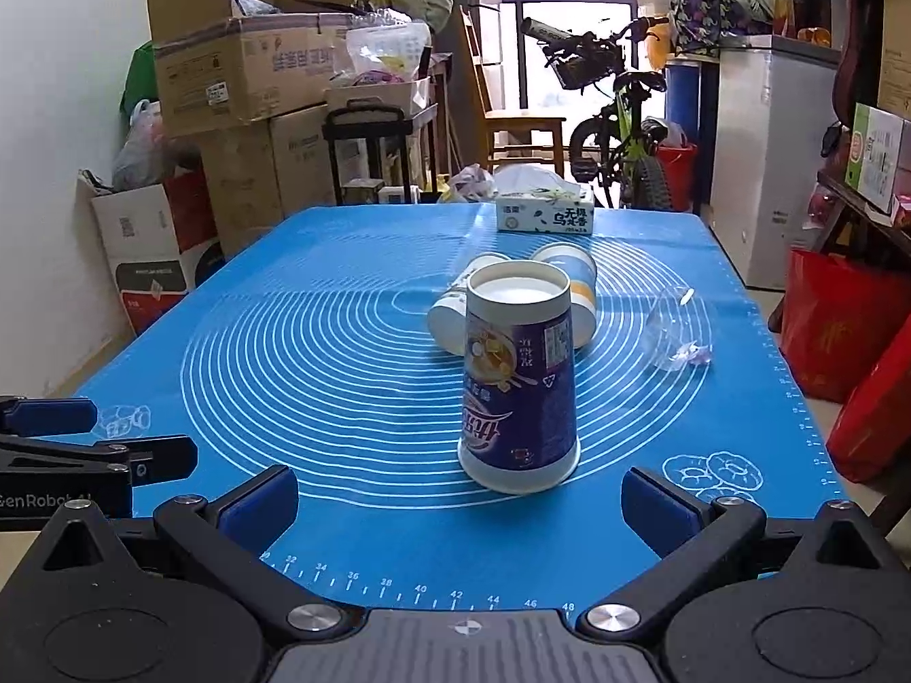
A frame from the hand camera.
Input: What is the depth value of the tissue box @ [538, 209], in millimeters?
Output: 645
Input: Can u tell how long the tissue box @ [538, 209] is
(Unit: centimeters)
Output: 12.9
